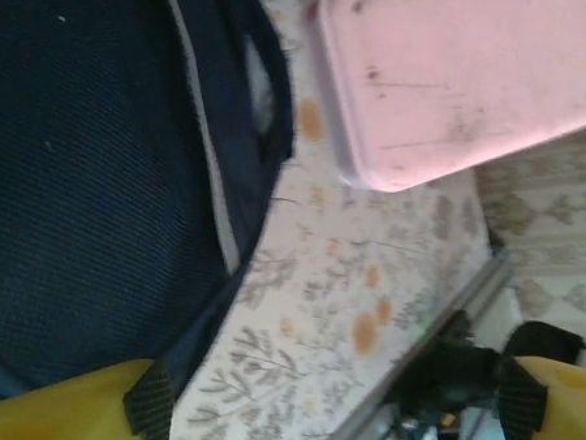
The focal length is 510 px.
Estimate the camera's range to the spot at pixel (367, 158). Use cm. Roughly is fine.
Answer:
Approximately 20 cm.
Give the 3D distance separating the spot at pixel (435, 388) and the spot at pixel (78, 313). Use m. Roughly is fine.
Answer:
Approximately 0.44 m.
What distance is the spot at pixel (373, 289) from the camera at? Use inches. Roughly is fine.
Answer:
Approximately 19 in.
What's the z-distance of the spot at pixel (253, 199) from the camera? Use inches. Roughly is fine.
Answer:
Approximately 10 in.
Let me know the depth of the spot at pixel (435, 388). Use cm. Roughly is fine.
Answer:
Approximately 52 cm.
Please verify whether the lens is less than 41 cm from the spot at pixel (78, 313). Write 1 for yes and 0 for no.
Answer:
1
